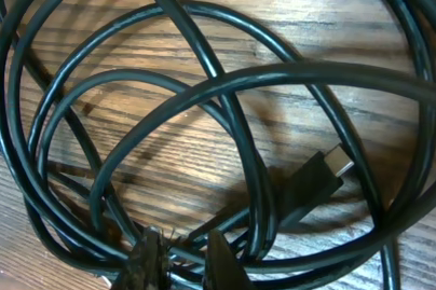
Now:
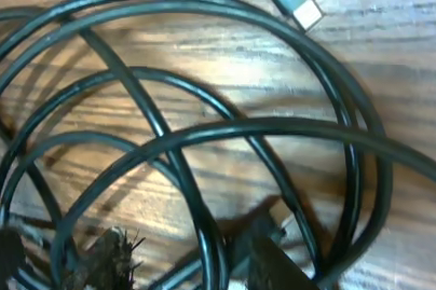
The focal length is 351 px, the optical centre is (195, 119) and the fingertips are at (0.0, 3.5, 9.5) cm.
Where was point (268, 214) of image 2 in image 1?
[324, 163]
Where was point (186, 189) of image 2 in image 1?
[238, 137]
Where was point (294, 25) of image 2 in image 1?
out of view
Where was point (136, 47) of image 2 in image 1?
out of view
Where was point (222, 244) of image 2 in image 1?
[273, 195]
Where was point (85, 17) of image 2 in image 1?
out of view
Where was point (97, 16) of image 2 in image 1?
out of view
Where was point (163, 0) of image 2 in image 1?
out of view
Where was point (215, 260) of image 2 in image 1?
[264, 212]
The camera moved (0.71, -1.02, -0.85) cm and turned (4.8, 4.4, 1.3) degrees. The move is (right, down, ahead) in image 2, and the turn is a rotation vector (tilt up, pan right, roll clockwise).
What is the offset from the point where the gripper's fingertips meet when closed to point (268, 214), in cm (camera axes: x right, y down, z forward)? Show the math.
Match in image 1: (324, 163)
Lens distortion: small
Without the rotation = (324, 163) rotated by (-4.8, -4.4, -1.3) degrees = (297, 189)
Parallax in x = 297 - 268 = 29 px
Pixels from centre = 297 - 195 = 102 px
Depth = (focal length * move right - pixels from centre * move ahead) / parallax = (351 * 0.71 - 102 * (-0.85)) / 29 = (249.21 - (-86.7)) / 29 = 335.91 / 29 = 11.6 cm
Right of the camera = (x - centre x) * depth / focal length = (268 - 195) * 11.6 / 351 = 2.4 cm
Down from the camera = (y - centre y) * depth / focal length = (214 - 119) * 11.6 / 351 = 3.1 cm
From the fingertips = (right, down, depth) - fingertips = (2.4, 3.1, 11.6) - (0.0, 3.5, 9.5) = (2.4, -0.4, 2.1) cm
Is that point where the fingertips would close? no
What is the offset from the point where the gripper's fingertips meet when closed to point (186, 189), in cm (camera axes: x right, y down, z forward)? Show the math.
Match in image 1: (238, 137)
Lens distortion: small
Without the rotation = (238, 137) rotated by (-4.8, -4.4, -1.3) degrees = (212, 166)
Parallax in x = 212 - 186 = 26 px
Pixels from centre = 212 - 195 = 17 px
Depth = (focal length * move right - pixels from centre * move ahead) / parallax = (351 * 0.71 - 17 * (-0.85)) / 26 = (249.21 - (-14.45)) / 26 = 263.66 / 26 = 10.1 cm
Right of the camera = (x - centre x) * depth / focal length = (186 - 195) * 10.1 / 351 = -0.3 cm
Down from the camera = (y - centre y) * depth / focal length = (189 - 119) * 10.1 / 351 = 2.0 cm
From the fingertips = (right, down, depth) - fingertips = (-0.3, 2.0, 10.1) - (0.0, 3.5, 9.5) = (-0.3, -1.5, 0.6) cm
Is that point where the fingertips would close? maybe
